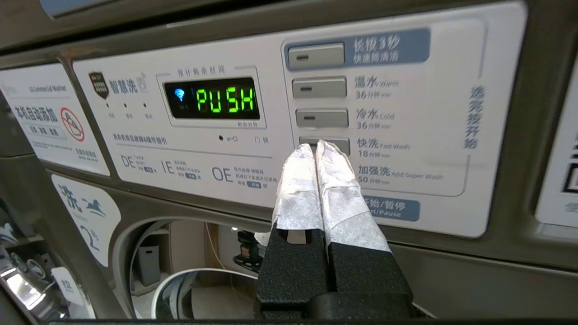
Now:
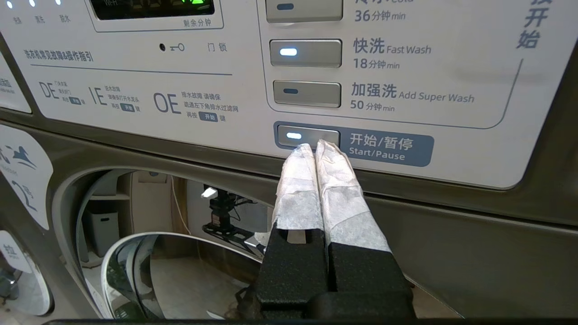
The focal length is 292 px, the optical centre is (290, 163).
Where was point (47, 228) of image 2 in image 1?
[106, 265]
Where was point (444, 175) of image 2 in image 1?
[430, 227]
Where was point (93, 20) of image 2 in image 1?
[170, 118]
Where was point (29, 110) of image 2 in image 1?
[108, 174]
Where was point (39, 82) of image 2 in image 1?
[121, 156]
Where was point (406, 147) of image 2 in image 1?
[401, 208]
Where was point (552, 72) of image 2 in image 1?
[490, 162]
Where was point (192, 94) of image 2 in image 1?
[242, 169]
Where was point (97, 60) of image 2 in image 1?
[170, 144]
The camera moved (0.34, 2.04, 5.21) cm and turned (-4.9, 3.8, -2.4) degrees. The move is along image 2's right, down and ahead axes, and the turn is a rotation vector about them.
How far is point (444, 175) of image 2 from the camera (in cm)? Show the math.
Same point in image 1: (430, 227)
Lens distortion: small
Corrected for the turn = (430, 227) rotated by (4.9, -3.8, 2.4) degrees = (403, 205)
Shift in x = 403 - 444 = -41 px
Pixels from centre = 403 - 290 = 113 px
Depth = (focal length * move right - pixels from centre * move ahead) / shift = (292 * 0.34 - 113 * 5.21) / (-41) = (99.28 - 588.73) / (-41) = -489.45 / (-41) = 11.9 cm
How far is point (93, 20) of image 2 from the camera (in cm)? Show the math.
Same point in image 1: (170, 118)
Lens distortion: small
Corrected for the turn = (170, 118) rotated by (4.9, -3.8, 2.4) degrees = (147, 85)
Shift in y = 85 - 20 = 65 px
Pixels from centre = 85 - 163 = -78 px
Depth = (focal length * move down - pixels from centre * move ahead) / shift = (292 * 2.04 - (-78) * 5.21) / 65 = (595.68 - (-406.38)) / 65 = 1002.06 / 65 = 15.4 cm
